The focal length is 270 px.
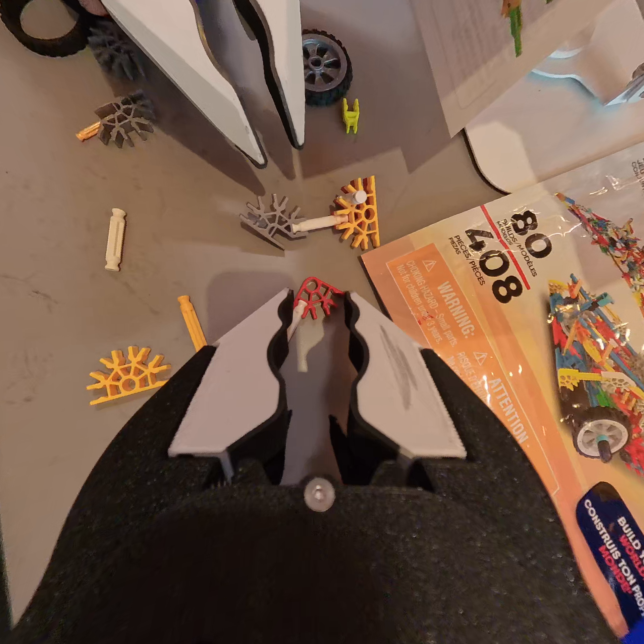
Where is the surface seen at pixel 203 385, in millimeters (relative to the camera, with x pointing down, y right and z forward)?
(19, -35, 79)

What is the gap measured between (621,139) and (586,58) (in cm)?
6.3

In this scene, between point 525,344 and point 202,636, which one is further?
point 525,344

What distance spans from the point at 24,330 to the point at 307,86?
206mm

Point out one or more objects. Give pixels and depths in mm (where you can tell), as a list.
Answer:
- lime clip [350,115]: 166 mm
- tyre [42,31]: 155 mm
- white rod [294,320]
- wheel [324,68]: 167 mm
- orange package [488,313]: 155 mm
- small red connector [315,296]: 155 mm

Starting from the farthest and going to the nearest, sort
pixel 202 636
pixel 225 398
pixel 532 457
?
1. pixel 532 457
2. pixel 225 398
3. pixel 202 636

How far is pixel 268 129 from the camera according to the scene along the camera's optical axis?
16.5 cm

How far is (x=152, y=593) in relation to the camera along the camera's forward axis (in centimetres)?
4.0

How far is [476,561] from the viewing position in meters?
0.043

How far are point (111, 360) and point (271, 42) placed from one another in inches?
6.21

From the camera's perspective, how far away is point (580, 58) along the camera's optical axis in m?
0.189

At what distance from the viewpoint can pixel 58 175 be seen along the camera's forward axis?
14.8cm

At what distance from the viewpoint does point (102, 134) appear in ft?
0.488

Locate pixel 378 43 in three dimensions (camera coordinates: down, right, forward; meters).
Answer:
(-0.185, 0.037, 0.180)

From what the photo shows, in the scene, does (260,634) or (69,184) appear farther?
(69,184)

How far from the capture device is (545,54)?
9.8 centimetres

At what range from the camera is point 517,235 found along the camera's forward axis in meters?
0.169

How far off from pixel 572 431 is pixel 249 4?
0.816ft
